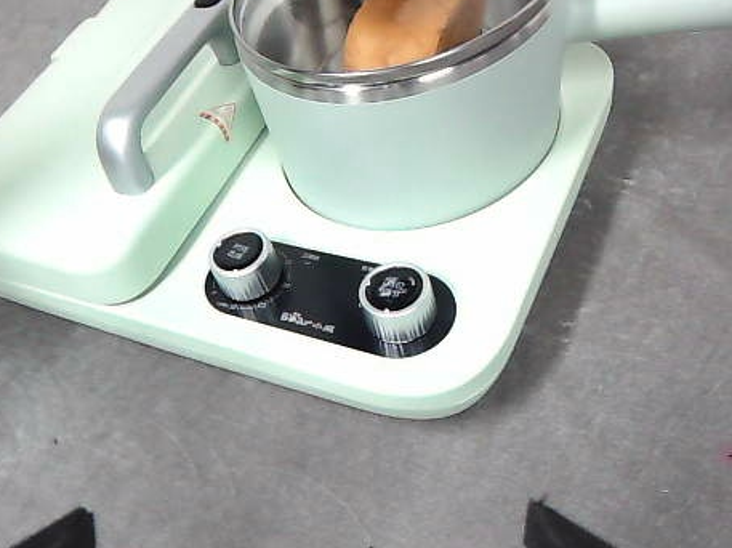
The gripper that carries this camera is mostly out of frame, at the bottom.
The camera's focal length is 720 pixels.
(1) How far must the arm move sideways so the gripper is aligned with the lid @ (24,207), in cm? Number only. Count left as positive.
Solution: +15.9
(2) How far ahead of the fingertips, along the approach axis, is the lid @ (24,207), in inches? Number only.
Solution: 11.9
